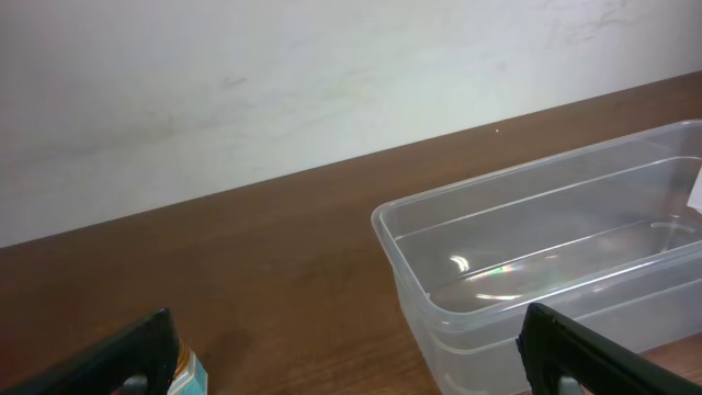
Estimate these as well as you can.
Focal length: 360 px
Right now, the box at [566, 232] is 0.326 m from the gripper tips.
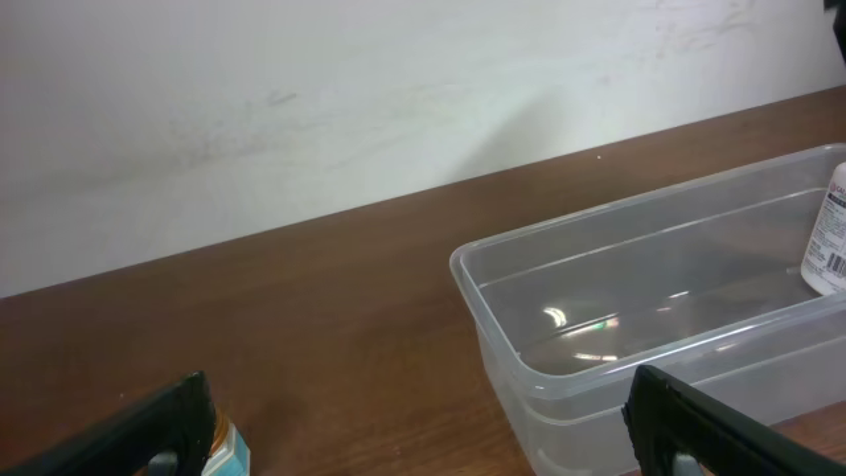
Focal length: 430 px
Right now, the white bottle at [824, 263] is 0.377 m from the gripper tips.
